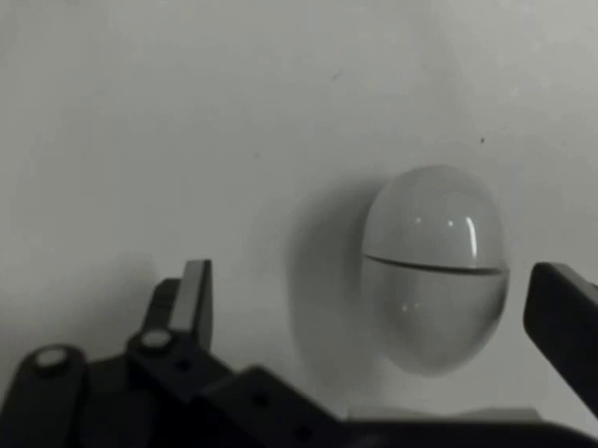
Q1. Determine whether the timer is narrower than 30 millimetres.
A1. no

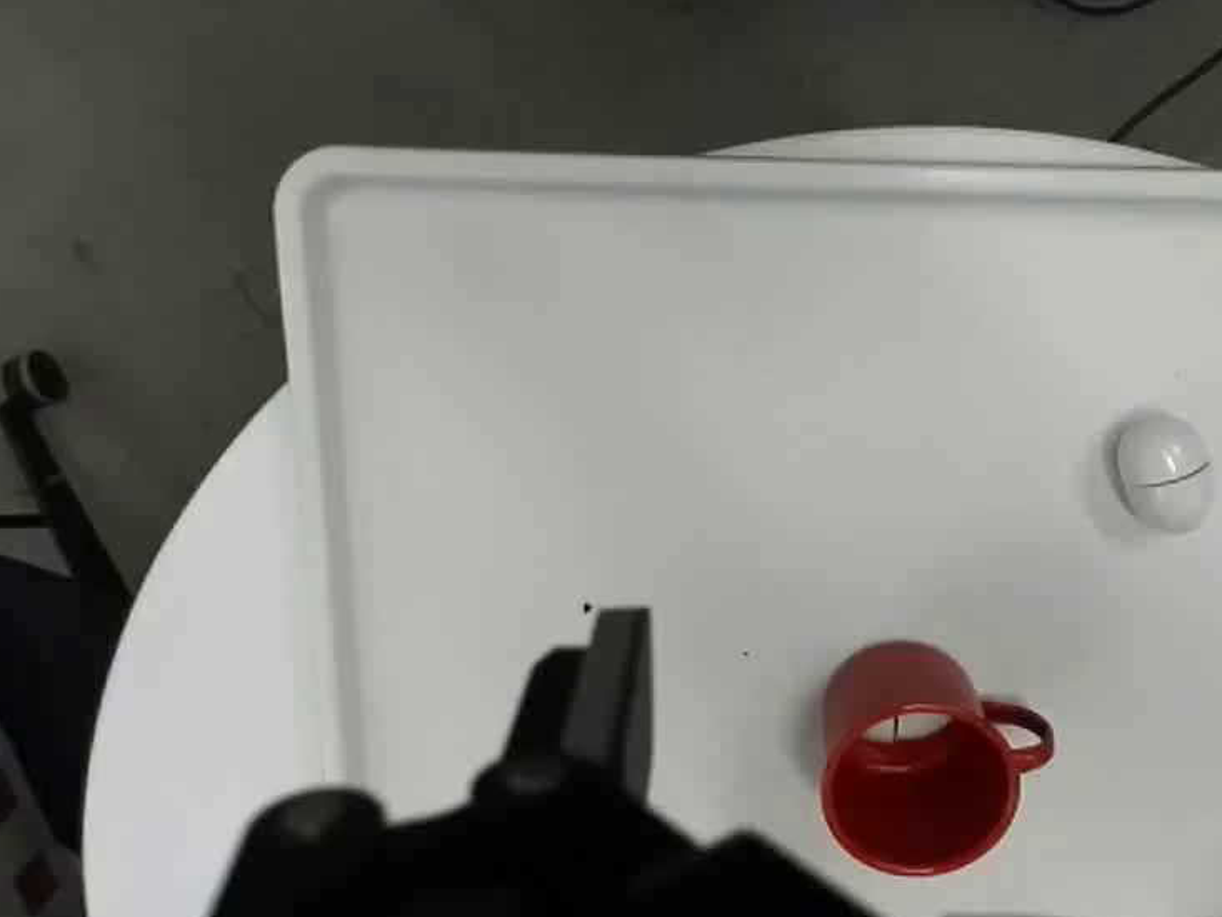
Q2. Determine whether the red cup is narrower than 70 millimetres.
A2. no

